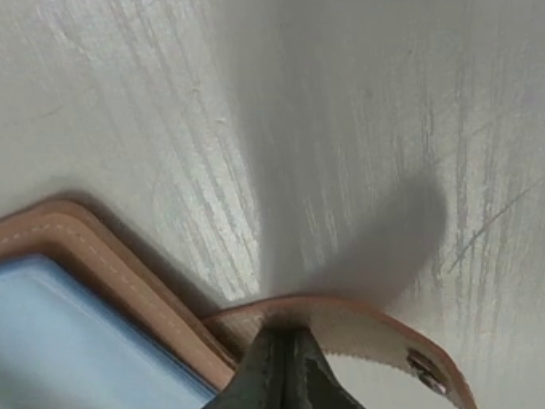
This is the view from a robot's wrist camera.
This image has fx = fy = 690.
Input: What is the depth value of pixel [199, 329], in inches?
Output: 5.5 in
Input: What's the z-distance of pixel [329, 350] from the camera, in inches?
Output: 5.7 in
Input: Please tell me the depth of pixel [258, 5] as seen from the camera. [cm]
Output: 8.9 cm
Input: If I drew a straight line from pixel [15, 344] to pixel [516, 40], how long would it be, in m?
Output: 0.111 m
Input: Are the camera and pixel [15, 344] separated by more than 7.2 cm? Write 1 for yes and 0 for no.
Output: 1
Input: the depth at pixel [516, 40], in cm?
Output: 9.1 cm
